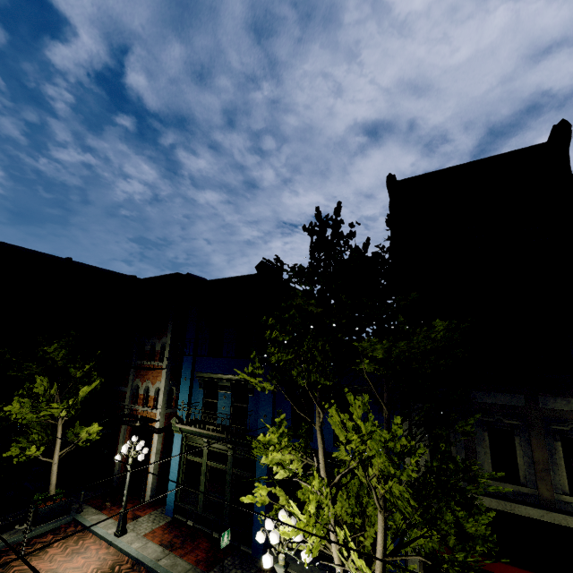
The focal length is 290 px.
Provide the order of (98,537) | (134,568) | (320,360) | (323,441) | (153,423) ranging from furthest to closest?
(153,423) > (98,537) > (134,568) > (323,441) > (320,360)

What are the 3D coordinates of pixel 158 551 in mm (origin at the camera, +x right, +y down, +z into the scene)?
(-4808, 10004, 10797)

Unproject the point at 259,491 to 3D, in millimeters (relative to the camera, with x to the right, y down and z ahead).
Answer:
(-757, 5698, 7945)

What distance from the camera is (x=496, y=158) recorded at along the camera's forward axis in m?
9.57

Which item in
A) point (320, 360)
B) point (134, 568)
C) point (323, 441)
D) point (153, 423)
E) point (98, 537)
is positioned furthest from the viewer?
point (153, 423)

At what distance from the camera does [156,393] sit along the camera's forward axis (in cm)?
1623

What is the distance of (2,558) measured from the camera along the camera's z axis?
34.1ft

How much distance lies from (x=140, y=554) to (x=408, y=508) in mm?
10973

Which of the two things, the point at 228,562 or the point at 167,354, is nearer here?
the point at 228,562

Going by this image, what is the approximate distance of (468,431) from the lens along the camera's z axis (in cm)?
727

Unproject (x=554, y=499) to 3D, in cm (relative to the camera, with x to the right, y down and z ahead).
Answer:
(691, 548, 739)

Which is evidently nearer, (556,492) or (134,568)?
(556,492)

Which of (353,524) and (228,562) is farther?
(228,562)

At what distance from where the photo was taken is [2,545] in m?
10.9

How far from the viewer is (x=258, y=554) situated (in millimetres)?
10656

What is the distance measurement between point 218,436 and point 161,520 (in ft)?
15.2

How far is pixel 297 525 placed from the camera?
527 cm

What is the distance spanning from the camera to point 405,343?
603 centimetres

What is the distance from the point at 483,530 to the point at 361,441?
357 centimetres

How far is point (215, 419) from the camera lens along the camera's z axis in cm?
1358

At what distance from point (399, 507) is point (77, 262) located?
24836 millimetres

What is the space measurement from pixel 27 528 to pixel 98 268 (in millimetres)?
23231

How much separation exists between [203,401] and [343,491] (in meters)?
8.36
